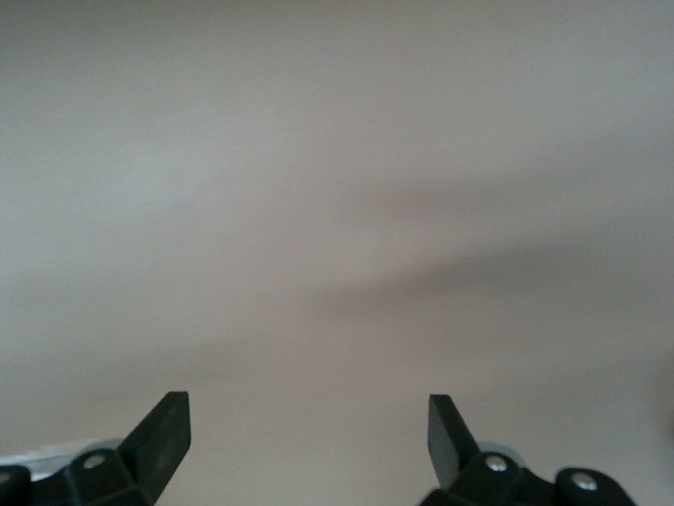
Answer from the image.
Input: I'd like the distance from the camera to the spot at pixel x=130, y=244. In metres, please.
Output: 0.364 metres
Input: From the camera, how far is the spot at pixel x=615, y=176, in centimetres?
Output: 34.7 centimetres
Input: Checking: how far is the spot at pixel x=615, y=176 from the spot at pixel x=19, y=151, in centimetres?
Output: 51.4 centimetres
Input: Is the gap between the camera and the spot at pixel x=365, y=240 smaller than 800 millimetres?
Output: yes
